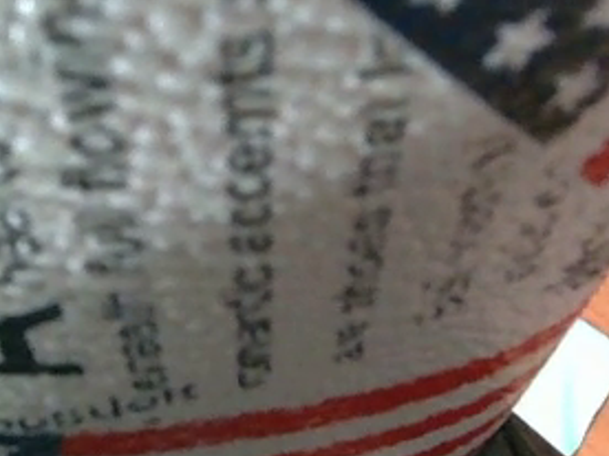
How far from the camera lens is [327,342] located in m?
0.058

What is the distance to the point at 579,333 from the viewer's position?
1.219ft

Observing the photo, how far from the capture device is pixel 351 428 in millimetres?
68

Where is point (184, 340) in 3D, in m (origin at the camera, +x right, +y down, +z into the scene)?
(-0.007, 0.007, 0.054)

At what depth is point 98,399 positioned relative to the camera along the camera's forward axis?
5.6 centimetres

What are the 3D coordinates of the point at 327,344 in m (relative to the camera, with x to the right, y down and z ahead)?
(0.001, 0.008, 0.058)

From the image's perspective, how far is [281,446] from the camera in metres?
0.067

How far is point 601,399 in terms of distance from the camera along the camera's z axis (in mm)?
358

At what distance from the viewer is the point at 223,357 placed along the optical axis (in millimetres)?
56

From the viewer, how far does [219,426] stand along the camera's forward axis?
0.062m

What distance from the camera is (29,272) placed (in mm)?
46

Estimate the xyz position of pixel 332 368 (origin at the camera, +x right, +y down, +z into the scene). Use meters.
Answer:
(0.002, 0.009, 0.060)
